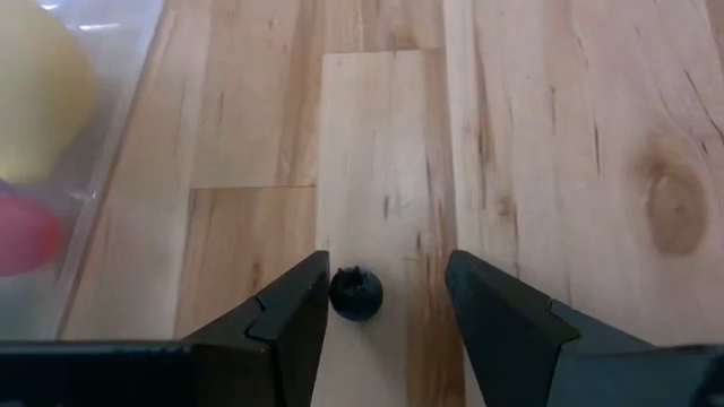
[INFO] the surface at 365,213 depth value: 114 millimeters
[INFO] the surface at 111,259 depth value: 117 millimeters
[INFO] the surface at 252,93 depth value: 127 millimeters
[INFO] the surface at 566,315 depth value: 68 millimeters
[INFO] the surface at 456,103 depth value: 119 millimeters
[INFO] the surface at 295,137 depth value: 121 millimeters
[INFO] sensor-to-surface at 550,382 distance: 63 millimeters
